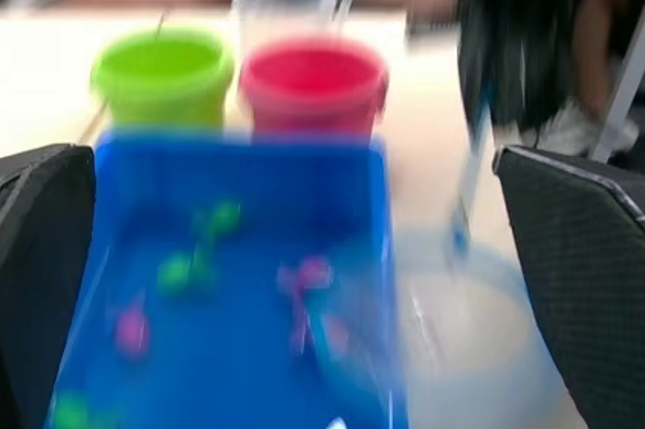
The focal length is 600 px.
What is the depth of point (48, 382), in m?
0.076
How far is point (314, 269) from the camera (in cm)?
38.7
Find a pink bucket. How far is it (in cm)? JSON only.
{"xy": [314, 84], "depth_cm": 49.4}
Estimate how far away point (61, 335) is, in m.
0.081
